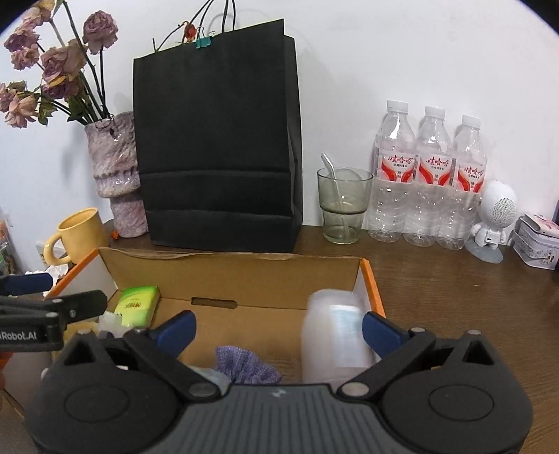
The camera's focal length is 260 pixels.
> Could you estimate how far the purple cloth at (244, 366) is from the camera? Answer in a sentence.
The picture puts the purple cloth at (244, 366) at a depth of 18.7 centimeters.
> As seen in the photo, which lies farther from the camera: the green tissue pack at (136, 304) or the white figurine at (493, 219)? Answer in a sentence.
Of the green tissue pack at (136, 304) and the white figurine at (493, 219), the more distant from the viewpoint is the white figurine.
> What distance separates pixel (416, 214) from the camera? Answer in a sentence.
Relative to the camera, pixel (416, 214) sits at a depth of 37.2 centimeters.
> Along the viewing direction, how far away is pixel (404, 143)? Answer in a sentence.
In camera coordinates, pixel (404, 143) has a depth of 32.1 centimeters.
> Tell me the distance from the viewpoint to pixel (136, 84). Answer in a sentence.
Pixel (136, 84) sits 29.1 centimeters from the camera.
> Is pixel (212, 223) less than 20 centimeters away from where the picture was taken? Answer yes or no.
No
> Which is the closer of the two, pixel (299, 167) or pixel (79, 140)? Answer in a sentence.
In the depth comparison of pixel (299, 167) and pixel (79, 140), the closer one is pixel (299, 167).
